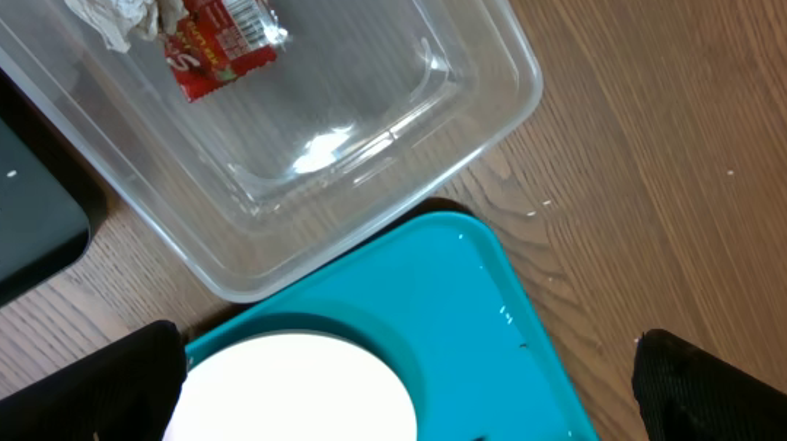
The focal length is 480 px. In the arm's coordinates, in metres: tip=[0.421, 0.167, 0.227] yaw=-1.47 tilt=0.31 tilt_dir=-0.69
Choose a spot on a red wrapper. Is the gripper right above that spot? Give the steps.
Red wrapper: pixel (229, 34)
Where the gripper would land: (334, 148)
Offset right in the image ~ -0.058 m
Offset up in the image ~ 0.071 m
Image right, in the arm's axes = (cos(yaw), sin(yaw)) = (cos(-1.47), sin(-1.47)) = (0.101, -0.995)
Image up, in the arm's axes = (-sin(yaw), cos(yaw)) = (0.995, 0.101)
Move = offset right * image right + offset up * image up = -0.058 * (0.101, -0.995) + 0.071 * (0.995, 0.101) = (0.065, 0.065) m
Target = tip + move = (0.421, 0.167) + (0.065, 0.065) = (0.486, 0.232) m
Distance to move = sqrt(0.065**2 + 0.065**2) = 0.092 m
Lined up (within 0.02 m)? 0.092 >= 0.02, so no
